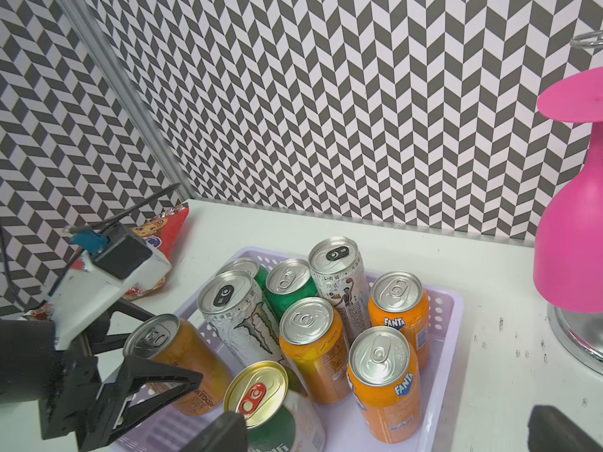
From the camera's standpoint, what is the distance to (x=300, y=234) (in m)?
0.612

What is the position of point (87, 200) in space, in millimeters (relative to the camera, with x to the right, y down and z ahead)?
(-435, -44, 750)

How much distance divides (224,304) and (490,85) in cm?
42.4

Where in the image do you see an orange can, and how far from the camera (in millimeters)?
(189, 363), 343 millimeters

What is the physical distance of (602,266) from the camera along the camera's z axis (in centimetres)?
18.4

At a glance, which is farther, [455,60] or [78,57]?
[78,57]

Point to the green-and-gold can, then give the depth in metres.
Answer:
(273, 413), 0.237 metres

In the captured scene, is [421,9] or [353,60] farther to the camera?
[353,60]

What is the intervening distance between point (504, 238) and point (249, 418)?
471mm

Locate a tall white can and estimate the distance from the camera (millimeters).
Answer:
(235,312), 301 millimeters

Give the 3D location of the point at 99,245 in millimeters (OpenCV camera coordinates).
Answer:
(-163, 17, 291)

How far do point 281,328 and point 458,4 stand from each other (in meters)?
0.417

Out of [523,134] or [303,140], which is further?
[303,140]

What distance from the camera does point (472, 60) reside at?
14.60 inches

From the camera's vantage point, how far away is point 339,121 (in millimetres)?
526

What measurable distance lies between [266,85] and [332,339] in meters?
0.450

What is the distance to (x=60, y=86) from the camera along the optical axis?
695mm

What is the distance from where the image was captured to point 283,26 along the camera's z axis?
0.494 metres

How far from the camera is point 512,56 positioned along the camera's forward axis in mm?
343

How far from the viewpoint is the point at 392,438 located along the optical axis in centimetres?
26.5
